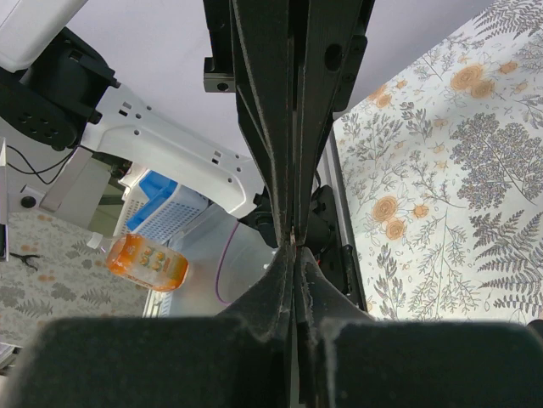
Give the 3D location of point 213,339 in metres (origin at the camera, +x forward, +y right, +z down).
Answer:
(0.033, -0.005, 0.012)

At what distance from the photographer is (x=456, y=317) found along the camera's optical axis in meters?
0.349

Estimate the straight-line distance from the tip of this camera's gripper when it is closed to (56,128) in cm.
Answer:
30.3

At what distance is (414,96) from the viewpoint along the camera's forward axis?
559 mm

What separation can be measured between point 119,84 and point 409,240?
0.366 metres

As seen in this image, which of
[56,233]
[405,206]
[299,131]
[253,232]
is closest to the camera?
[299,131]

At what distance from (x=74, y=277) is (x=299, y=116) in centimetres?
225.9

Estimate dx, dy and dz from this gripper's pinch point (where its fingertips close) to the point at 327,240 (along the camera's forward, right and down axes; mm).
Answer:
(370, 71, 31)

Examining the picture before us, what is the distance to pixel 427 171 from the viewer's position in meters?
0.468

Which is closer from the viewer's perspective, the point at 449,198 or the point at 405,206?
the point at 449,198

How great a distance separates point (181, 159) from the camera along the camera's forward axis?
0.407 metres

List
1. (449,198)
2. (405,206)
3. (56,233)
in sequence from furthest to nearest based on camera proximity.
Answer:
(56,233) → (405,206) → (449,198)

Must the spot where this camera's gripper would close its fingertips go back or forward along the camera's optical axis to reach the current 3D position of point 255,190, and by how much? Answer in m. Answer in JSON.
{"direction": "forward", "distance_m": 0.294}

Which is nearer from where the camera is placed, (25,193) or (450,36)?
(450,36)

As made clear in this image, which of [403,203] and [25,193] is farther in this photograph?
[25,193]

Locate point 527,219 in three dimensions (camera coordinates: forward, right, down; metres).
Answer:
(0.343, 0.253, 0.015)

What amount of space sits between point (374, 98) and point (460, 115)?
191mm

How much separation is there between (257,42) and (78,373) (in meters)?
0.126

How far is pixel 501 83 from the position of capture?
445 mm

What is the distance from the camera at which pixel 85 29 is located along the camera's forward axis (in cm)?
62.1

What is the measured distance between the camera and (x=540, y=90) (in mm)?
400

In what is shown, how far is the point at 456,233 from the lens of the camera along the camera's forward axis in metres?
0.393

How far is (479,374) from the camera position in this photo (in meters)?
0.030

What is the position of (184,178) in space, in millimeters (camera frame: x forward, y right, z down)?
(427, -98, -28)

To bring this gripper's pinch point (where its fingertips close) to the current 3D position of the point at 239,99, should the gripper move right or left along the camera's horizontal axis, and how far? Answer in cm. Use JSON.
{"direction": "left", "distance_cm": 2.6}

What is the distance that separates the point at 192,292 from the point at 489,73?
64.6cm

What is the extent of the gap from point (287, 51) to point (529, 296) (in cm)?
31.6
